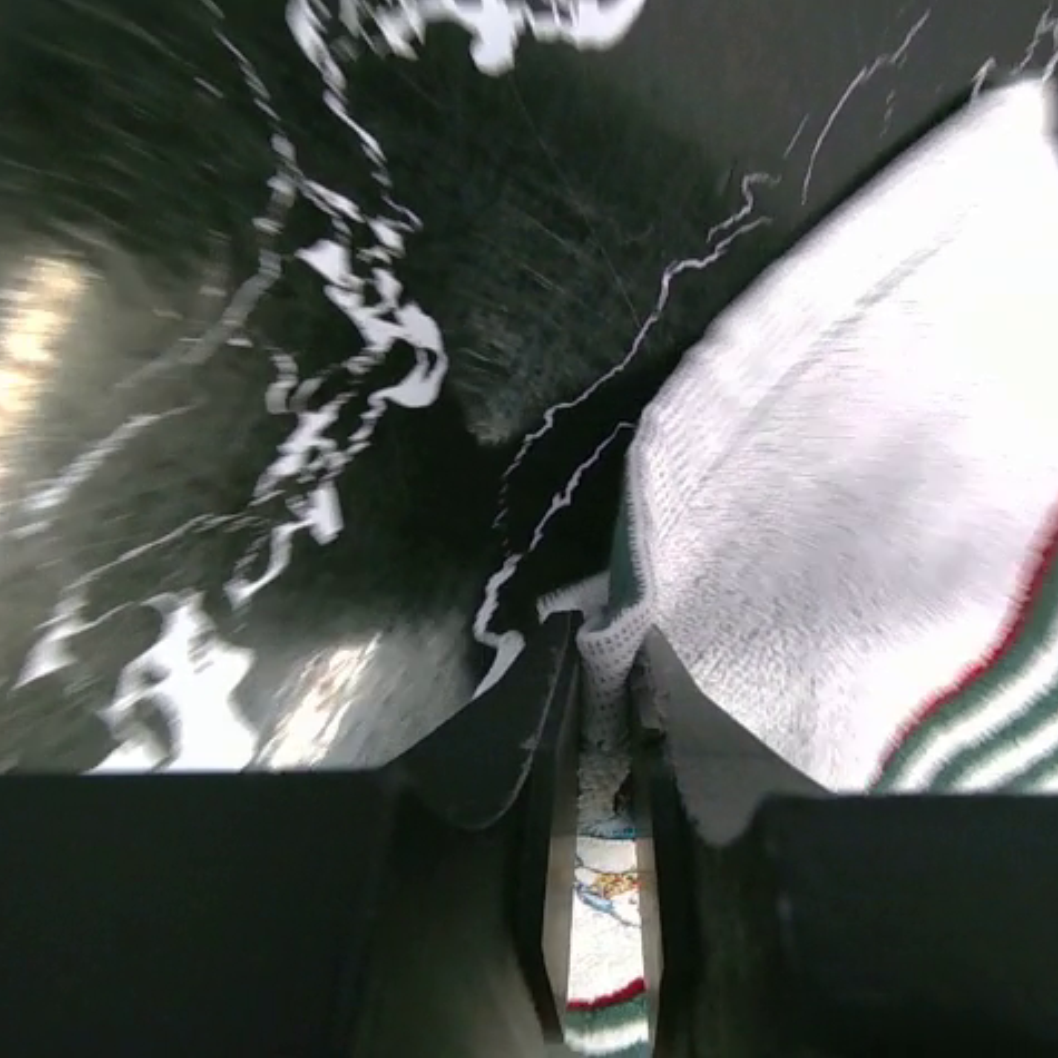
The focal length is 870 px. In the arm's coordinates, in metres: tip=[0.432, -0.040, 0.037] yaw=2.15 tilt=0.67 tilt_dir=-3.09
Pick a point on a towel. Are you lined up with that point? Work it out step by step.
Towel: at (929, 497)
Going straight down, the gripper lands at: (607, 646)
Gap right in the picture ~ 0.082 m
Gap up in the picture ~ 0.016 m
Picture right, in the arm's axes = (cos(yaw), sin(yaw)) = (cos(2.15), sin(2.15)) = (-0.547, 0.837)
Picture up, in the arm's axes = (-sin(yaw), cos(yaw)) = (-0.837, -0.547)
Move = gap right * picture right + gap up * picture up = 0.082 * (-0.547, 0.837) + 0.016 * (-0.837, -0.547) = (-0.058, 0.060) m
Target = tip + move = (0.432, -0.040) + (-0.058, 0.060) = (0.374, 0.020) m
Distance to move = sqrt((-0.058)**2 + 0.060**2) = 0.083 m
Lined up (within 0.02 m)? 0.083 >= 0.02, so no
